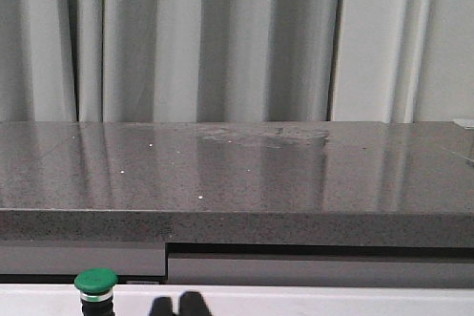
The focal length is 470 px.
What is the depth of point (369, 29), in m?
1.03
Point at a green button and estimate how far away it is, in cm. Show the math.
Position in the image: (93, 280)
Endpoints: (74, 281), (116, 281)
Size in the image = 116 - 74 = 42 px
True size: about 3.8 cm
Depth = focal length * true size / size in the image = 470 * 3.8 / 42 = 42.5 cm
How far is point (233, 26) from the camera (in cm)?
108.8
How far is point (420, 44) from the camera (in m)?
1.01
